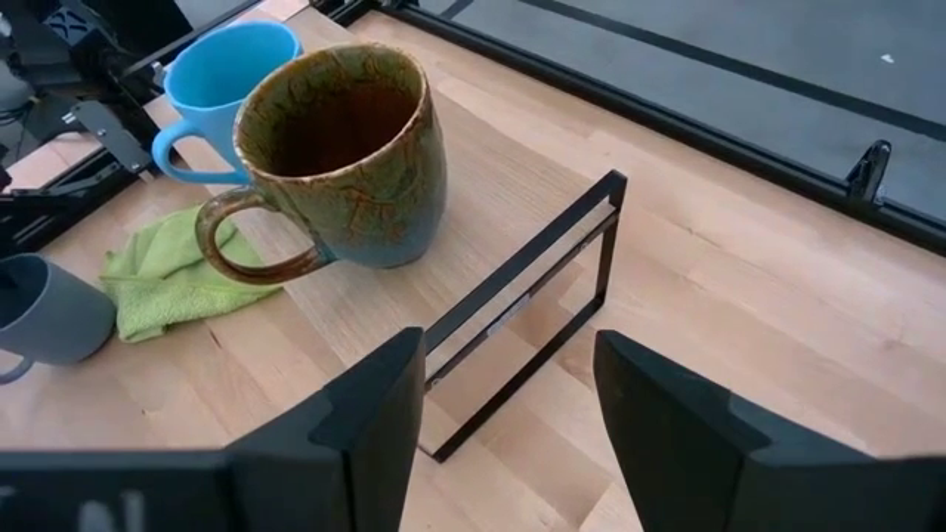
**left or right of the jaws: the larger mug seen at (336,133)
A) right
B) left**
B) left

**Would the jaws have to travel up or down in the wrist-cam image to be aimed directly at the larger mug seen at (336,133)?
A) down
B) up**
B) up

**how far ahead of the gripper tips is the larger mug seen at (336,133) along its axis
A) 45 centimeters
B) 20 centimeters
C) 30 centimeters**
B) 20 centimeters

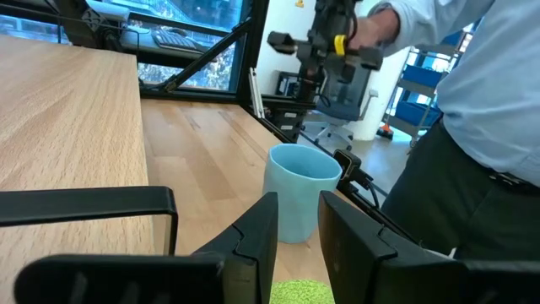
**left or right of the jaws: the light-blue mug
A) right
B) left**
A) right

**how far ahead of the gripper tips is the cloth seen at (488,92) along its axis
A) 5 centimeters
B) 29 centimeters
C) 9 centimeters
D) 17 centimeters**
B) 29 centimeters

